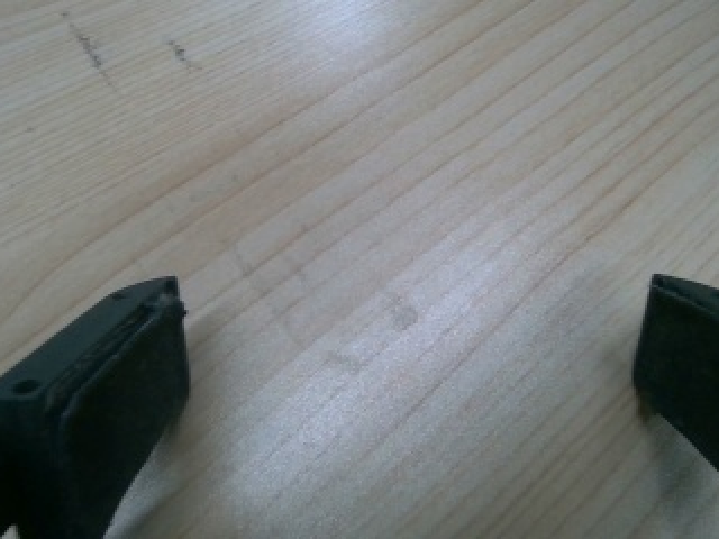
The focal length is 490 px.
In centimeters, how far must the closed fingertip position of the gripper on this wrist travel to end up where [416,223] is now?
2.2

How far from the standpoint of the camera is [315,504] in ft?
0.324

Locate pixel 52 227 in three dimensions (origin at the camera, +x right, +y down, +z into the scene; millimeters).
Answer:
(-80, -11, 126)

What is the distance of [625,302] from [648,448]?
0.108 feet

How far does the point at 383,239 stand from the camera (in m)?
0.120

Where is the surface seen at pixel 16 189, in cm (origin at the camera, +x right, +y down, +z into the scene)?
(-9.2, -2.1, 12.9)

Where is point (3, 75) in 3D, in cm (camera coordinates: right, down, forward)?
(-10.8, -5.9, 14.7)

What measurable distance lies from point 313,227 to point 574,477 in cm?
8.0

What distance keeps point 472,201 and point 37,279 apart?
4.37 inches

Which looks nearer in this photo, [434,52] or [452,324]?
[452,324]

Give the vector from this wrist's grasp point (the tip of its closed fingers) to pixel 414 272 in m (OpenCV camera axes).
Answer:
(0.003, -0.007, 0.003)

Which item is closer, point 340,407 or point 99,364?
point 99,364

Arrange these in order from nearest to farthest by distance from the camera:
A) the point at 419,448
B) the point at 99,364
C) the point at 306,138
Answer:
the point at 99,364 < the point at 419,448 < the point at 306,138

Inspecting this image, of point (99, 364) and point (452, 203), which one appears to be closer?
point (99, 364)

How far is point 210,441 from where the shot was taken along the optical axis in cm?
10.4

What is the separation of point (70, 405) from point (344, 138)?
9.7 centimetres

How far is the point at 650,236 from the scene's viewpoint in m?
0.121

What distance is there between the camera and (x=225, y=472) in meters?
0.101

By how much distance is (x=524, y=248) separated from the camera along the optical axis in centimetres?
12.0

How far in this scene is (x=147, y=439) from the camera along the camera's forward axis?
0.078 m

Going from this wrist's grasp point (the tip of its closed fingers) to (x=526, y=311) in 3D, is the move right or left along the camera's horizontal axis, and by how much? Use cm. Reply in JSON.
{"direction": "right", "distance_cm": 2.9}

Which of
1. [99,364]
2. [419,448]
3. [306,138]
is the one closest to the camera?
[99,364]

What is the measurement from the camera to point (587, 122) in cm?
13.7

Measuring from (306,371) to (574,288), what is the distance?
0.066 metres

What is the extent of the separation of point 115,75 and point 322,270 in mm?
92

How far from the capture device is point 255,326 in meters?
0.111

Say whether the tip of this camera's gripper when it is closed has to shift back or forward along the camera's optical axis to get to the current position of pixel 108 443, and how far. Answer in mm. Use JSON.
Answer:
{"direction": "back", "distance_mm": 46}
